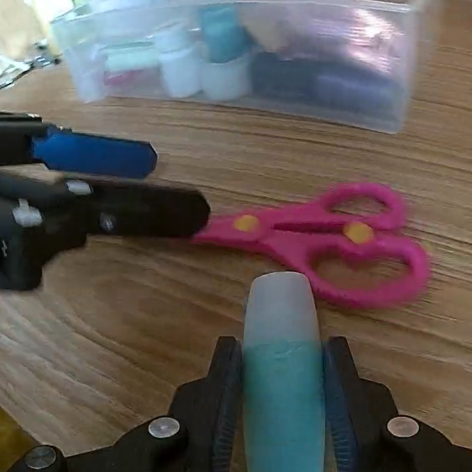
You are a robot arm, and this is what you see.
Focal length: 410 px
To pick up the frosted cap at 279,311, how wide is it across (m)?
roughly 0.022 meters

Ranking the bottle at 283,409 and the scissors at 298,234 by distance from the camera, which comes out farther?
the scissors

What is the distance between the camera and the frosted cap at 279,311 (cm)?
roughly 12.5 centimeters

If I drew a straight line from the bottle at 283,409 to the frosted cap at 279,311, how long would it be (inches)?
roughly 1.2 inches

